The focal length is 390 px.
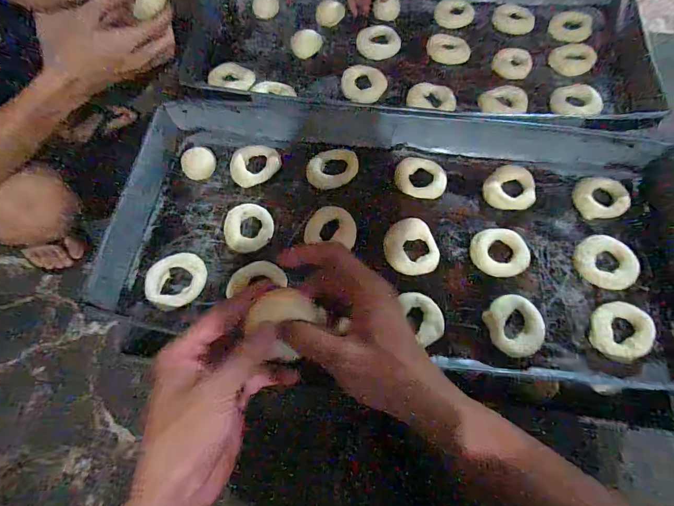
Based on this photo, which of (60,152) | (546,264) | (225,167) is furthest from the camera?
(225,167)

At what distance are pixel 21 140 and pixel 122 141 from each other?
4.78 inches

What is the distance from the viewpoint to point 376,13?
0.753m

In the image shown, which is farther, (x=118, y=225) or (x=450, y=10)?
(x=450, y=10)

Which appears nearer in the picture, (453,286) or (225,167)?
(453,286)

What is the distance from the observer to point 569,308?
21.16 inches

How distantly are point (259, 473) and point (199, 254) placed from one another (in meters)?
0.377

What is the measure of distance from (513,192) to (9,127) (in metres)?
0.674

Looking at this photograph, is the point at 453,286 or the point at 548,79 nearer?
the point at 453,286

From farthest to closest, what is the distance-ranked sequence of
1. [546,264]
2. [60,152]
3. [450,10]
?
[450,10], [546,264], [60,152]

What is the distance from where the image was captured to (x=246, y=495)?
0.922 ft

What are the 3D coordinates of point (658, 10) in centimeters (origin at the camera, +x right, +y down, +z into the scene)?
(170.1, -128.2, 195.4)

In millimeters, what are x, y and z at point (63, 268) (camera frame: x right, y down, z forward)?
(-362, 20, 527)

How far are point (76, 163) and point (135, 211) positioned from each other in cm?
10.0

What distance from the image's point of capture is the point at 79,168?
0.536m

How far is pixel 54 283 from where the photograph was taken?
20.39 inches

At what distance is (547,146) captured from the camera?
637mm

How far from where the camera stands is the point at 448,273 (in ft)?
1.813

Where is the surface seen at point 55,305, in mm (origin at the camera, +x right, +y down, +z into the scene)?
(-358, 67, 508)

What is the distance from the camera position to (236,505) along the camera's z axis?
27.6 centimetres

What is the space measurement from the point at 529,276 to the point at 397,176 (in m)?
0.249

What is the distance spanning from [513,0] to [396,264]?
687 millimetres

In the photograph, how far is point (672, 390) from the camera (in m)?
0.452
